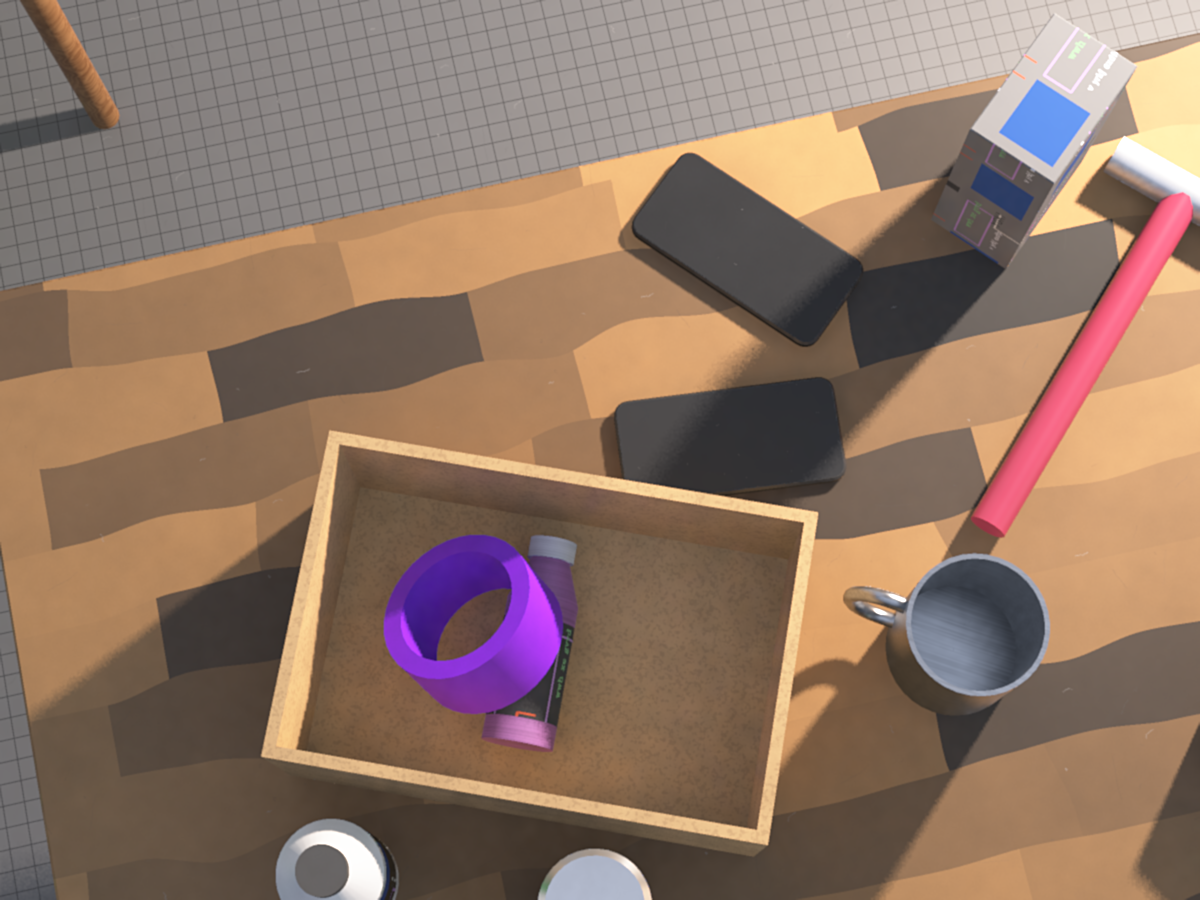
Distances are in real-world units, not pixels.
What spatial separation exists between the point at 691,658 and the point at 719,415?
0.16m

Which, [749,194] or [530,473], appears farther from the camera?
[749,194]

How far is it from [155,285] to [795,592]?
49.3 cm

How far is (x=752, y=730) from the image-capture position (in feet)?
4.50

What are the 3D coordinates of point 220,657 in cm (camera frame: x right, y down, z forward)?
(-24.6, 13.5, 138.7)

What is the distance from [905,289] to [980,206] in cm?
8.6

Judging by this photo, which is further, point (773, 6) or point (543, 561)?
point (773, 6)

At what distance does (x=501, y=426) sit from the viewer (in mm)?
1424

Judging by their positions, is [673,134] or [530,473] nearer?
[530,473]

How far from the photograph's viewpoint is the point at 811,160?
4.818ft

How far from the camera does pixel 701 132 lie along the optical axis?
2.12 m

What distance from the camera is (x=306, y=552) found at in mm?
1281

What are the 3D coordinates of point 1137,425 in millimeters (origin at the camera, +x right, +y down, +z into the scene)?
(358, -16, 1423)

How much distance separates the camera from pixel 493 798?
125.7 cm

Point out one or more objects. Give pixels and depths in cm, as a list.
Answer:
- box [1031, 139]: 130.0 cm

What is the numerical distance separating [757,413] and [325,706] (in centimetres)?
34.1

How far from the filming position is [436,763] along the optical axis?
136.7 cm

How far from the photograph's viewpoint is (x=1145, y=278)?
4.665 feet
